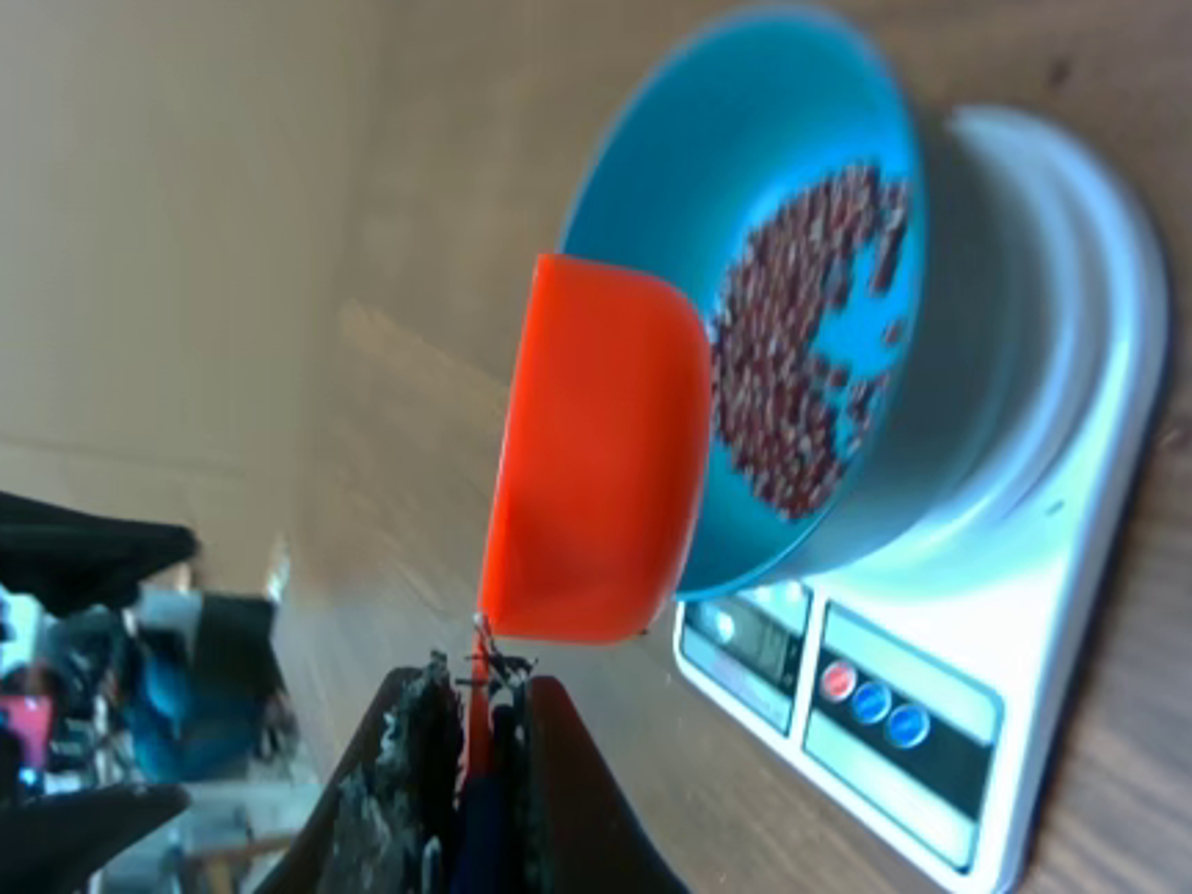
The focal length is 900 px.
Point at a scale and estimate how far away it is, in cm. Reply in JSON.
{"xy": [887, 663], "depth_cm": 27.2}
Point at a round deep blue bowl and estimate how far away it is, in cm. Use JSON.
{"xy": [771, 106], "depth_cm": 28.1}
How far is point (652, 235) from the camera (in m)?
0.327
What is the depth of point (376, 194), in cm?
92.7
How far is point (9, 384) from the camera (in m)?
0.899
